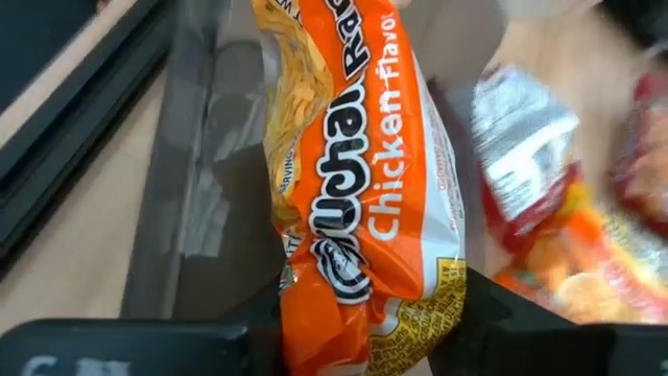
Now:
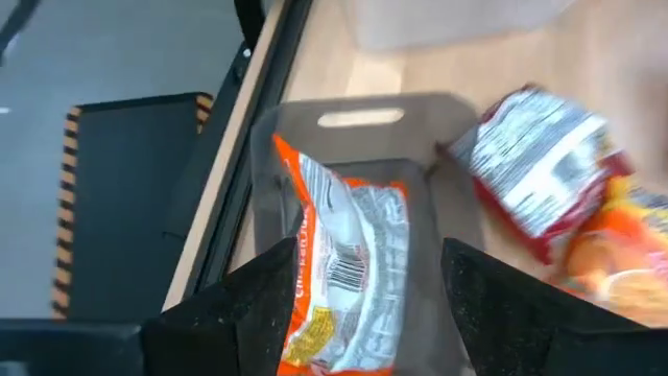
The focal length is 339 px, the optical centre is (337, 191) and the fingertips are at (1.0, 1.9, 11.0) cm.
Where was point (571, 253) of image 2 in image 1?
[531, 247]
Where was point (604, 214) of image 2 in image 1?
[564, 216]
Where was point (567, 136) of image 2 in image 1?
[550, 124]
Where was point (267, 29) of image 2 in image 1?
out of view
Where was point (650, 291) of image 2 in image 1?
[602, 298]
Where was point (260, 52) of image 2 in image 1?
out of view
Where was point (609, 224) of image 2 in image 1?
[570, 224]
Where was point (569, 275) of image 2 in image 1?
[528, 269]
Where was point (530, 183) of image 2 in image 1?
[513, 161]
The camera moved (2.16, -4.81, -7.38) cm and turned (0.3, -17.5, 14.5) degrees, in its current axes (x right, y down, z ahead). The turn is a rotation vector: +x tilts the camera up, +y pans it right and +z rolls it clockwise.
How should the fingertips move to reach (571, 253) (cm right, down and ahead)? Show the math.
Match in image 1: (531, 247)
Lens distortion: small
Without the rotation = (531, 247) rotated by (-0.3, 17.5, -14.5) degrees = (715, 185)
Disparity in x = 715 - 571 = 144 px
Pixels from centre = 715 - 337 = 378 px
Depth = (focal length × move right - pixels from centre × move ahead) / disparity = (339 × 2.16 - 378 × (-7.38)) / 144 = (732.24 - (-2789.64)) / 144 = 3521.88 / 144 = 24.5 cm
Right of the camera ≈ 17.2 cm
Down from the camera ≈ 4.5 cm
From the fingertips = (right, down, depth) - fingertips = (17.2, 4.5, 24.5) - (1.0, 1.9, 11.0) = (16.2, 2.6, 13.5) cm
Between the fingers? no
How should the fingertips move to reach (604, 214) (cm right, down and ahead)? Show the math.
Match in image 1: (564, 216)
Lens distortion: small
Without the rotation = (564, 216) rotated by (-0.3, 17.5, -14.5) degrees = (758, 134)
Disparity in x = 758 - 604 = 154 px
Pixels from centre = 758 - 337 = 421 px
Depth = (focal length × move right - pixels from centre × move ahead) / disparity = (339 × 2.16 - 421 × (-7.38)) / 154 = (732.24 - (-3106.98)) / 154 = 3839.22 / 154 = 24.9 cm
Right of the camera ≈ 20.0 cm
Down from the camera ≈ 1.7 cm
From the fingertips = (right, down, depth) - fingertips = (20.0, 1.7, 24.9) - (1.0, 1.9, 11.0) = (19.0, -0.2, 13.9) cm
Between the fingers? no
